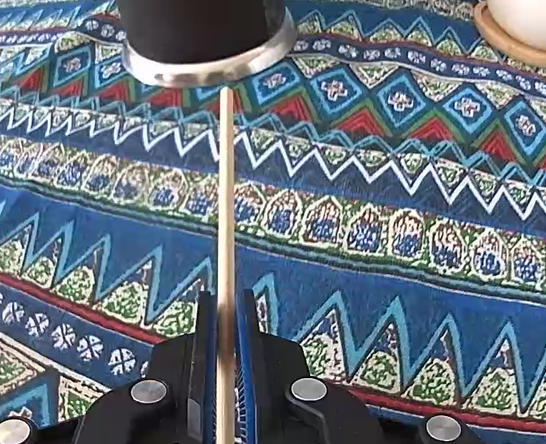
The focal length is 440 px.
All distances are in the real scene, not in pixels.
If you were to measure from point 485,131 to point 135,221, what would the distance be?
0.18m

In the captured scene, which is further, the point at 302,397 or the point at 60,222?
the point at 60,222

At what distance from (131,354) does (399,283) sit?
10.5 cm

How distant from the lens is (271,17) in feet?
0.80

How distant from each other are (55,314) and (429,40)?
0.875 feet

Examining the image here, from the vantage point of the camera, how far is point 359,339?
6.04 inches

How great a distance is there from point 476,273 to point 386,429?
0.363 ft

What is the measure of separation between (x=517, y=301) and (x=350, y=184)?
0.293ft

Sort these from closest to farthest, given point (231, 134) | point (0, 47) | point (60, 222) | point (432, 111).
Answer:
point (231, 134)
point (60, 222)
point (432, 111)
point (0, 47)

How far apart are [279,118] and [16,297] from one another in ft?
0.51

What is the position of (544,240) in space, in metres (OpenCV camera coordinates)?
(0.122, 0.010, 0.171)

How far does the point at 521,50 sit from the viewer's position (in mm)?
239

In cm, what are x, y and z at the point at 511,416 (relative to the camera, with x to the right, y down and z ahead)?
(8.8, 7.0, 13.1)

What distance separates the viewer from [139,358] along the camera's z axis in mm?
153

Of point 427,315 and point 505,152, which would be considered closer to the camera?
point 427,315

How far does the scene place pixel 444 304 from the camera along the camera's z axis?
15.9 centimetres

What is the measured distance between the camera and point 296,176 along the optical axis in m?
0.20

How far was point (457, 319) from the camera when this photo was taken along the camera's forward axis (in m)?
0.16

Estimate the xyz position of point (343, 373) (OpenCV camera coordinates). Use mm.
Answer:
(25, 53, 146)

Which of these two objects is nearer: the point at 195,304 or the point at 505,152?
the point at 195,304

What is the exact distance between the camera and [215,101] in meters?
0.24

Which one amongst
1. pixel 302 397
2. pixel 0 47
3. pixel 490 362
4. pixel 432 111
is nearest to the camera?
pixel 302 397

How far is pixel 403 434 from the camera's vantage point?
0.07 meters
